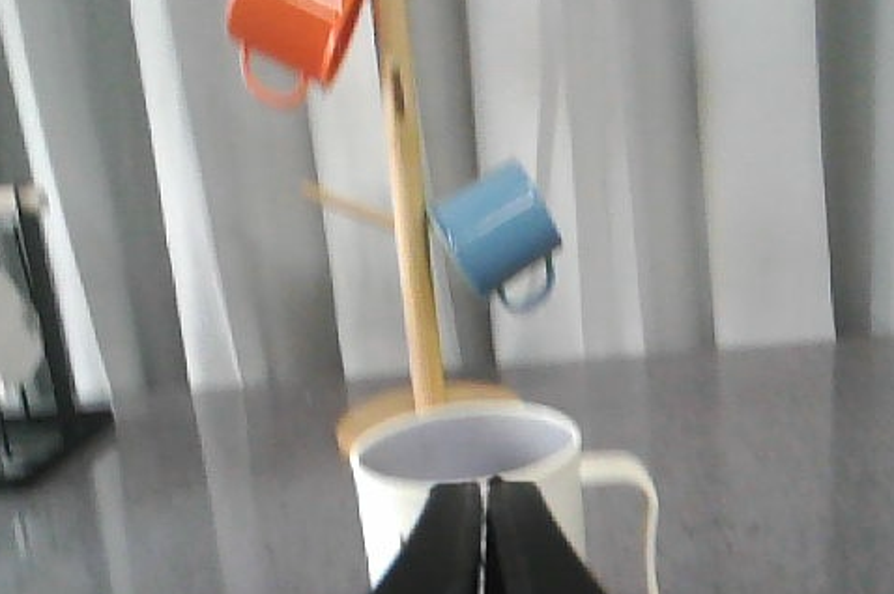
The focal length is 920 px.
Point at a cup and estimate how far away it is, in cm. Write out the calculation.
Position in the image: (292, 0)
Edge pixels: (229, 1), (344, 49)
Size in pixels = sqrt((344 - 229)**2 + (49 - 1)**2) = 125 px
Real size ~ 7.2 cm
Depth = focal length * real size / size in pixels = 920 * 7.2 / 125 = 53.0 cm
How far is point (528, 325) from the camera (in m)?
0.768
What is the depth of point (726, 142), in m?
0.722
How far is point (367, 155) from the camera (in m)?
0.735
